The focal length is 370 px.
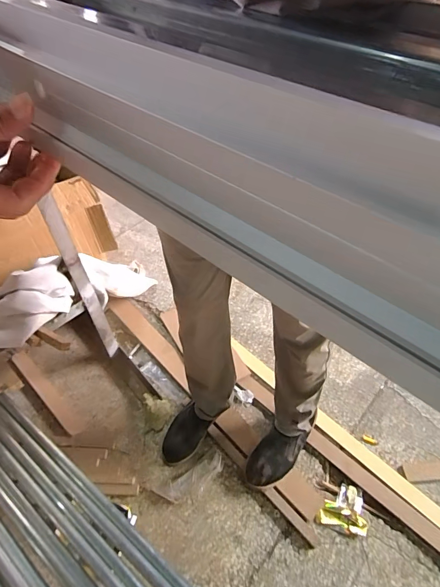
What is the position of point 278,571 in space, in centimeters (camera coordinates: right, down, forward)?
(13.2, 62.3, 82.2)

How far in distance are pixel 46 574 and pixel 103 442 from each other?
0.44 metres

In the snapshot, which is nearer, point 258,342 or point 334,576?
point 334,576

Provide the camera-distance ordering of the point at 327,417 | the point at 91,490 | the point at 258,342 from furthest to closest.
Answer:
the point at 258,342, the point at 327,417, the point at 91,490

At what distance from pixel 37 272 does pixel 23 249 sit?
21.0cm

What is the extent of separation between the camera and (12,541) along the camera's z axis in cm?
60.5

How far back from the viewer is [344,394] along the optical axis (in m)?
1.09

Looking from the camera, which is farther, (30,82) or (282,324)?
(282,324)

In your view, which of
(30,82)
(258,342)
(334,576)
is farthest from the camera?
(258,342)

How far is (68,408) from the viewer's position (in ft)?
3.54

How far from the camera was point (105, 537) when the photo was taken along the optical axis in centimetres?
61.3

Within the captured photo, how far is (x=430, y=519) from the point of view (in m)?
0.87

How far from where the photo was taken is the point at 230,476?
37.62 inches

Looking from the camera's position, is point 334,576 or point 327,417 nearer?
point 334,576

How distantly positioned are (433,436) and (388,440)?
130mm

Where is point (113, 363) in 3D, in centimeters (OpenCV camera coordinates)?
(-34.2, 22.5, 117.9)

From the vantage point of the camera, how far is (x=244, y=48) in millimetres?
303

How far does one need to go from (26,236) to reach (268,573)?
1037mm

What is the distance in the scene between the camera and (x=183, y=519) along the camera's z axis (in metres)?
0.90

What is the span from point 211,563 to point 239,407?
37.7 cm

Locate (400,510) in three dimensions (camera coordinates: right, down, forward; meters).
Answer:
(0.441, 0.532, 0.895)

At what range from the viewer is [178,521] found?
893 mm

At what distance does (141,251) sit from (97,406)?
0.69 meters
